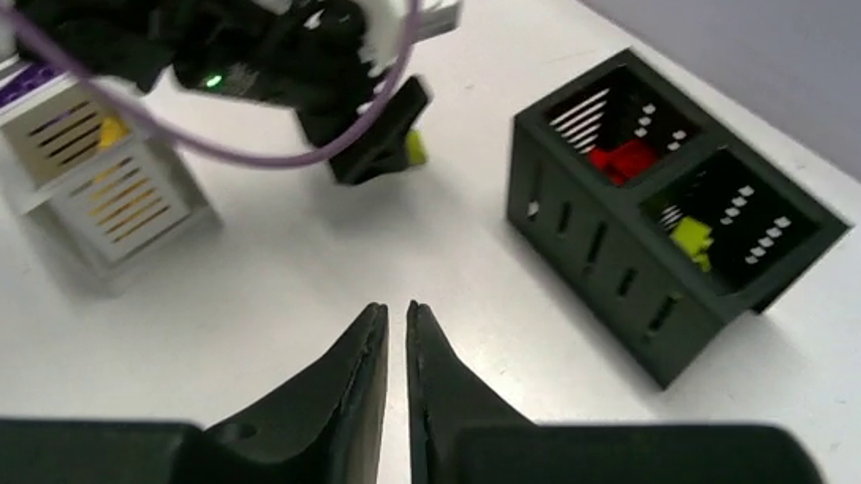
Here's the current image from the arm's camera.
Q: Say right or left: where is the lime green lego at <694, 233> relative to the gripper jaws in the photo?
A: right
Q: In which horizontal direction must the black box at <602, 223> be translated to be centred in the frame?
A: left
